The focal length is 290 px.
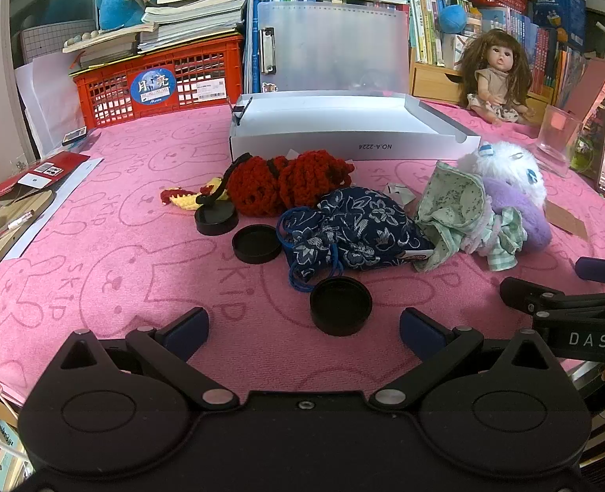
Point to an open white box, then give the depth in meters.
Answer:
[354,144], 0.293 meters

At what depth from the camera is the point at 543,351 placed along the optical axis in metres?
0.063

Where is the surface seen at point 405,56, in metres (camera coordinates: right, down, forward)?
(0.224, -0.411, 0.514)

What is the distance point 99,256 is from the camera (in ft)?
0.635

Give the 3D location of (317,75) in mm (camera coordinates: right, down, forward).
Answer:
(29, -347, 528)

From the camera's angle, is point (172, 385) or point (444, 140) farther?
point (444, 140)

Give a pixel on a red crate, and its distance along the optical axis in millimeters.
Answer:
[161,87], 493 millimeters

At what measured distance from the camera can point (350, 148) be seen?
0.295 metres

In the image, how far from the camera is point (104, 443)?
1.46 inches

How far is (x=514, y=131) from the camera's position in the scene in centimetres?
47.1

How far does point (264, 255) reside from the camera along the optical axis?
0.187m

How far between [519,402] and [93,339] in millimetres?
121

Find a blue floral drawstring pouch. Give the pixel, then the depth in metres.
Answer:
[354,233], 0.168 metres

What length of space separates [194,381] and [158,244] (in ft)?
0.539

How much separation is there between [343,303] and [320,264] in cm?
2.5

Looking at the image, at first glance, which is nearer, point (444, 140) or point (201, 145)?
point (444, 140)

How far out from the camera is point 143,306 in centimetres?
16.2

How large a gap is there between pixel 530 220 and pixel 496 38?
1.910 feet

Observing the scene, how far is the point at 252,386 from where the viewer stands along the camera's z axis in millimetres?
130

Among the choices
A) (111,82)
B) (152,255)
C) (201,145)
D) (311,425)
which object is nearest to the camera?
(311,425)
